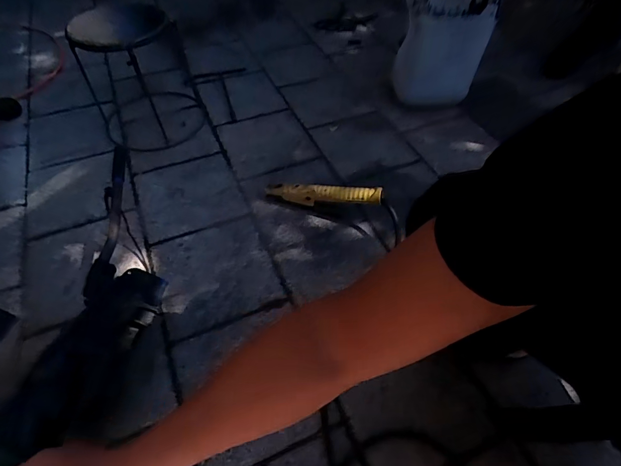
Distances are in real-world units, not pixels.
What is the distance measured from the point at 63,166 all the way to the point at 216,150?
1.305 ft

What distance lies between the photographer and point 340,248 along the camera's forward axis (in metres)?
0.84

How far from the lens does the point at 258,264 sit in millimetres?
808

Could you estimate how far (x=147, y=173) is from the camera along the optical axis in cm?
95.7

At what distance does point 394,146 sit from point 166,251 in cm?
67.8

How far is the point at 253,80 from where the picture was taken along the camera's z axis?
1.22 meters

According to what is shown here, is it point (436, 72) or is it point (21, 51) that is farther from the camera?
point (21, 51)

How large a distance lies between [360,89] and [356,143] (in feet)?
0.87

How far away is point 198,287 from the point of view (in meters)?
0.77

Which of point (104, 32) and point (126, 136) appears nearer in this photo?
point (104, 32)

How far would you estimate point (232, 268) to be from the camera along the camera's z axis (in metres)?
0.80

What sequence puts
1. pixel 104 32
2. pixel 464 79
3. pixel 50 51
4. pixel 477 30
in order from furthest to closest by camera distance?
pixel 50 51 > pixel 464 79 > pixel 477 30 > pixel 104 32

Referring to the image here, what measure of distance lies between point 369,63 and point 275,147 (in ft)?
1.73

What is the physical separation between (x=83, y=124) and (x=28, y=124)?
173 mm

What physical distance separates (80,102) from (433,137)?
105.9cm

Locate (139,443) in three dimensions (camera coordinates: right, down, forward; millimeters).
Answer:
(-162, 199, 346)

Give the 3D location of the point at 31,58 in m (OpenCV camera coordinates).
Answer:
(-0.945, -0.592, 1.239)

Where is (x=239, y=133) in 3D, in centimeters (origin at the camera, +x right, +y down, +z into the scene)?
(-20.2, -28.3, 104.5)

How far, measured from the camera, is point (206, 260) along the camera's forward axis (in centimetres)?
80.9

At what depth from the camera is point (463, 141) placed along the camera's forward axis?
1062 mm

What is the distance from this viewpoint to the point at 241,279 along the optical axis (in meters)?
0.79

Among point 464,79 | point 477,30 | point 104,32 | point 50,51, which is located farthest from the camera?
point 50,51

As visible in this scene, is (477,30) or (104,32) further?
(477,30)
